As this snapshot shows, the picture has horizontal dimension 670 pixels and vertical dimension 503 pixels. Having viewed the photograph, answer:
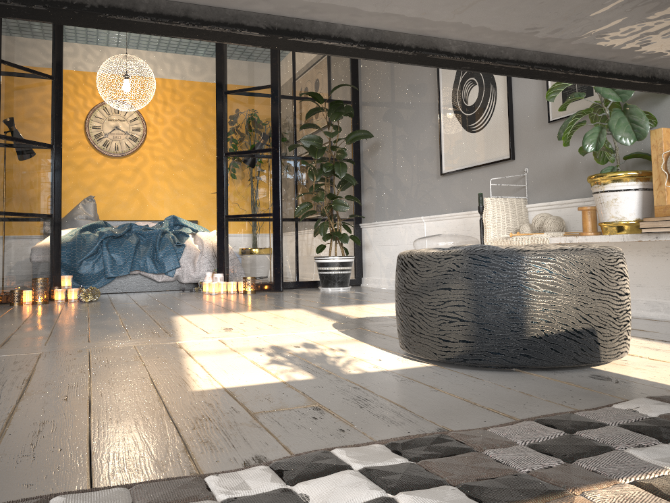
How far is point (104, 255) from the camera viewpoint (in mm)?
5251

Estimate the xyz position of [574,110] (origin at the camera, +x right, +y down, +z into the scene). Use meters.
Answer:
(1.30, -0.77, 3.19)

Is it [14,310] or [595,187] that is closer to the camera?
[595,187]

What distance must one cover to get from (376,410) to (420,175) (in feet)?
11.9

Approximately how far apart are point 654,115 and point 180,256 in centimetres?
405

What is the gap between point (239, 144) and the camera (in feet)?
17.0

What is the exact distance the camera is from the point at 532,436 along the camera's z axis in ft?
3.44

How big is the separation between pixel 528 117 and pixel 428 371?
2.36m

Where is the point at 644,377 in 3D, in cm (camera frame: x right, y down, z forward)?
(80, 33, 158)

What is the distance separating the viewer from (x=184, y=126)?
776cm

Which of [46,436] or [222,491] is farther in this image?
[46,436]

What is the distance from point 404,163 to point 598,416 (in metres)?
3.98

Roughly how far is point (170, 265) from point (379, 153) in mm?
2151

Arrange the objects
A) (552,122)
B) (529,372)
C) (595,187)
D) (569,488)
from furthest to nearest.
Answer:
(552,122) → (595,187) → (529,372) → (569,488)

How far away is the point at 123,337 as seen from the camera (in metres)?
2.53

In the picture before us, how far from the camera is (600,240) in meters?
2.72

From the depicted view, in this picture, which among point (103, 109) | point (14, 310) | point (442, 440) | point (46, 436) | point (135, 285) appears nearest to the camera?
point (442, 440)

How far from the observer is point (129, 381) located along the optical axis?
165cm

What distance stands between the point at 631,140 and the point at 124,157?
6.37m

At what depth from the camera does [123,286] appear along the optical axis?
5434mm

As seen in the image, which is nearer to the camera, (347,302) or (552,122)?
(552,122)

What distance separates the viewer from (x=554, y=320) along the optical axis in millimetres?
1619

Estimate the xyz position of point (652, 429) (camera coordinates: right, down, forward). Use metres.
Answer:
(0.55, 0.31, 1.05)
